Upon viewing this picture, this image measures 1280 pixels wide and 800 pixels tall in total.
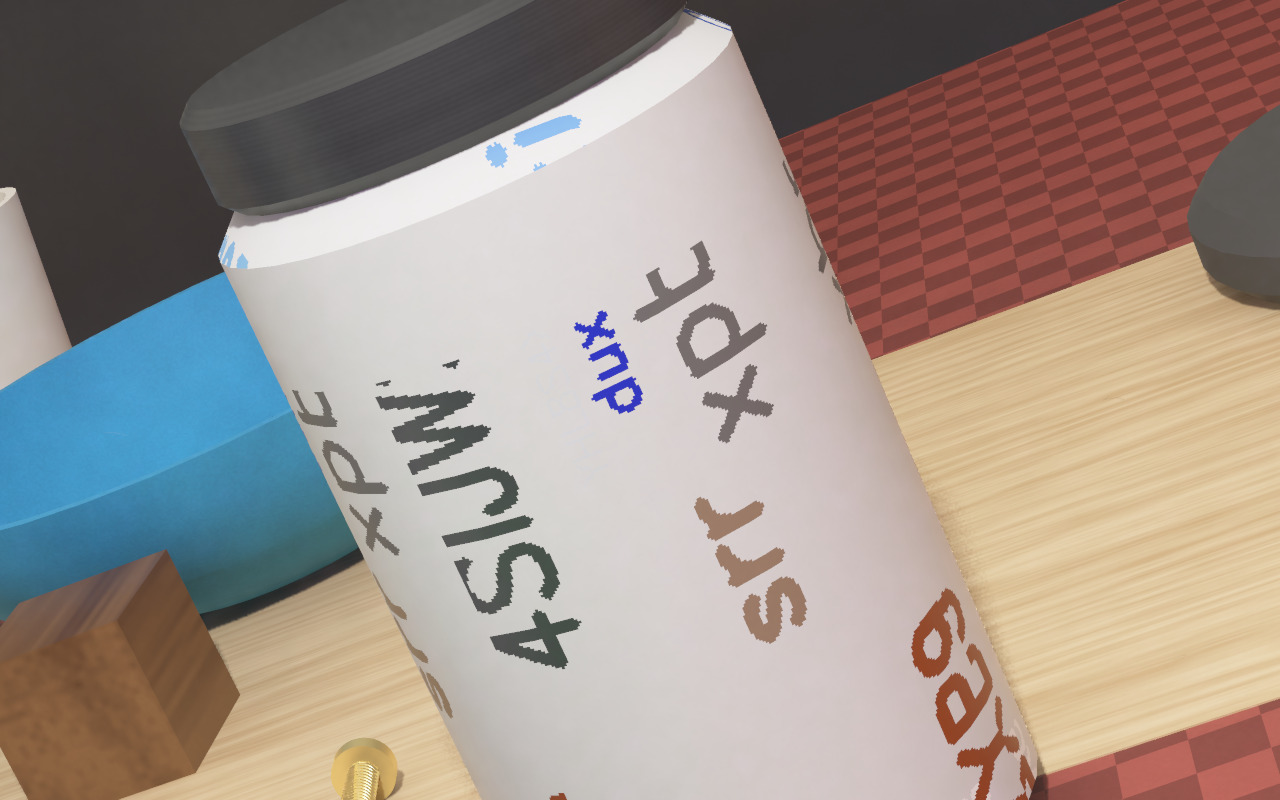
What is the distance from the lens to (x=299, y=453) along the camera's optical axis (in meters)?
0.606

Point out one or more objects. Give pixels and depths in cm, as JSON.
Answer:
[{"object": "block", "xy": [110, 685], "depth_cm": 56.6}]

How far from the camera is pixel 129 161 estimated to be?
1012 millimetres

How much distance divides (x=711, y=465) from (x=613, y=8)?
58 millimetres

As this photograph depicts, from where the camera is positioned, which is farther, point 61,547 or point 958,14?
point 958,14

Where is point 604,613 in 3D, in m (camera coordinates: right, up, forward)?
(-0.004, -0.027, 0.373)

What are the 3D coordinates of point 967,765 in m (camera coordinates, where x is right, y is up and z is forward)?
(0.044, -0.049, 0.394)

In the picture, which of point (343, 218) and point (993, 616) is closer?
point (343, 218)

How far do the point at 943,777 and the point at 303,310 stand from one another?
10.4 cm

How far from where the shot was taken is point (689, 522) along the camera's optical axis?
1.215ft

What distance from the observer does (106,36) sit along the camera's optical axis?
39.31 inches

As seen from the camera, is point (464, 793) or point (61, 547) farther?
point (61, 547)

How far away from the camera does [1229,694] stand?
1.386 feet

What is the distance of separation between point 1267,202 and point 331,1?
1.615ft

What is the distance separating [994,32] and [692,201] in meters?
0.629

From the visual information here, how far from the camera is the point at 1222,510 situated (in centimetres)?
48.3

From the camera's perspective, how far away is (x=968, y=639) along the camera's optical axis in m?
0.400

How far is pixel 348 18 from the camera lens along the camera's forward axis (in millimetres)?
398
